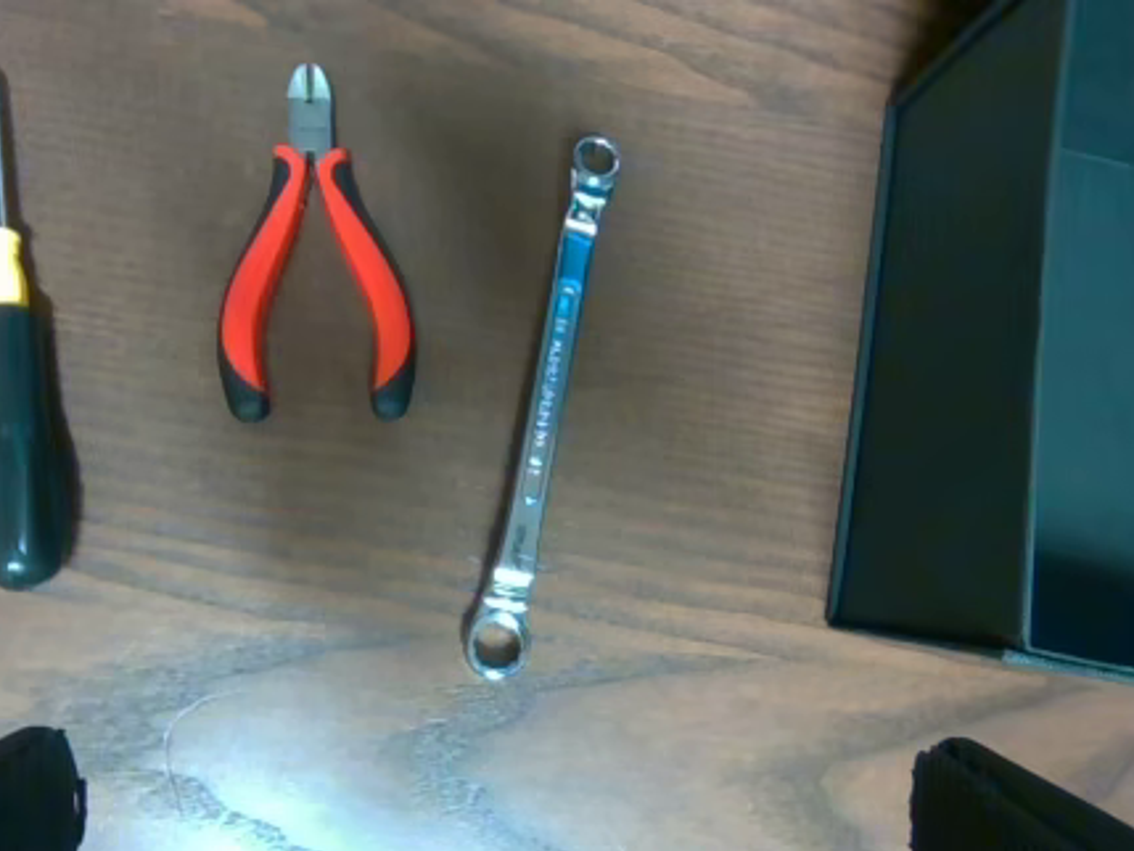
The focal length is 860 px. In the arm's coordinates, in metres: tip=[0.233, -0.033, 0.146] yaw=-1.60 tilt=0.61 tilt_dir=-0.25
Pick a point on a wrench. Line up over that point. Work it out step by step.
Wrench: at (498, 630)
Where the gripper would land: (414, 666)
Error right in the image ≈ 0.024 m
Error up in the image ≈ 0.010 m
Image right, in the arm's axes = (cos(yaw), sin(yaw)) = (cos(-1.60), sin(-1.60)) = (-0.029, -1.000)
Image up, in the arm's axes = (-sin(yaw), cos(yaw)) = (1.000, -0.029)
Move = error right × image right + error up × image up = 0.024 × (-0.029, -1.000) + 0.010 × (1.000, -0.029) = (0.009, -0.024) m
New position = tip + move = (0.233, -0.033) + (0.009, -0.024) = (0.242, -0.057) m
Distance to move = √(0.009² + (-0.024)²) = 0.026 m
Lined up before the move (within 0.02 m)? 0.026 ≥ 0.02, so no
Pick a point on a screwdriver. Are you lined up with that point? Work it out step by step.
Screwdriver: at (22, 453)
Where the gripper would land: (414, 666)
Error right in the image ≈ -0.105 m
Error up in the image ≈ 0.056 m
Image right, in the arm's axes = (cos(yaw), sin(yaw)) = (cos(-1.60), sin(-1.60)) = (-0.029, -1.000)
Image up, in the arm's axes = (-sin(yaw), cos(yaw)) = (1.000, -0.029)
Move = error right × image right + error up × image up = -0.105 × (-0.029, -1.000) + 0.056 × (1.000, -0.029) = (0.059, 0.103) m
New position = tip + move = (0.233, -0.033) + (0.059, 0.103) = (0.292, 0.070) m
Distance to move = √(0.059² + 0.103²) = 0.119 m
Lined up (within 0.02 m)? 0.119 ≥ 0.02, so no
